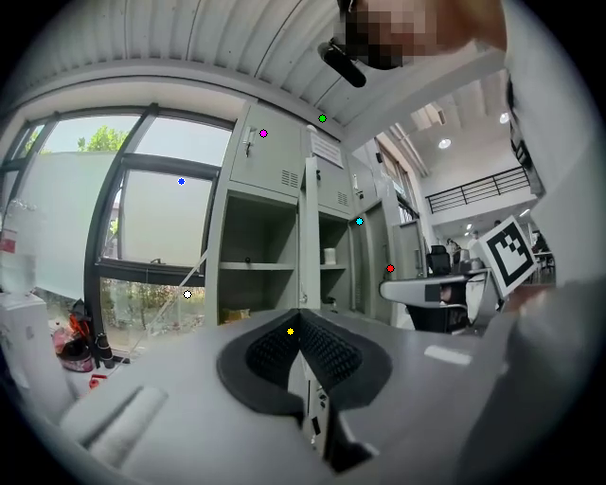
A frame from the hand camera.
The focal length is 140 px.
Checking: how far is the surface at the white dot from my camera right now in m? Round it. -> About 0.79 meters.
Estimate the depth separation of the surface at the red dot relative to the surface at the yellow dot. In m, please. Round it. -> About 0.29 meters.
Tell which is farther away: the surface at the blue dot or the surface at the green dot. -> The surface at the green dot.
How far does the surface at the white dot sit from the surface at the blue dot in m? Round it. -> About 0.86 meters.
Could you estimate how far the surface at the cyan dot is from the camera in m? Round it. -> About 0.57 meters.
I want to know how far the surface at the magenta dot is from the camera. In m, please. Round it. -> About 0.48 meters.
